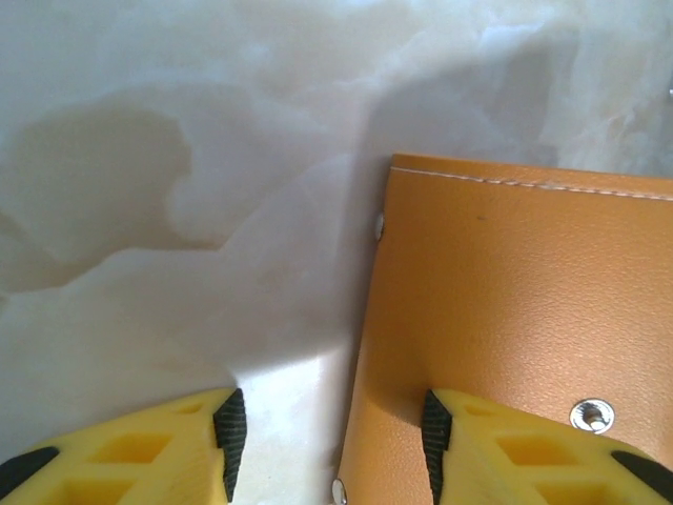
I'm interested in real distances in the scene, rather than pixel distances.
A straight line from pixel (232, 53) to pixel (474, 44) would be 57 mm long.
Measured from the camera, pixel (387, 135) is 90 mm away.
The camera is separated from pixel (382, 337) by 96 mm.
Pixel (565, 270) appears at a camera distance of 83 mm.
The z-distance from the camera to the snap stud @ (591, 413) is 89 mm.
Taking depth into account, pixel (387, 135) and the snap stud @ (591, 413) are 75 mm apart.
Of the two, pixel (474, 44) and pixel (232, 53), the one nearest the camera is pixel (232, 53).
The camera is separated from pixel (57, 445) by 65 mm.
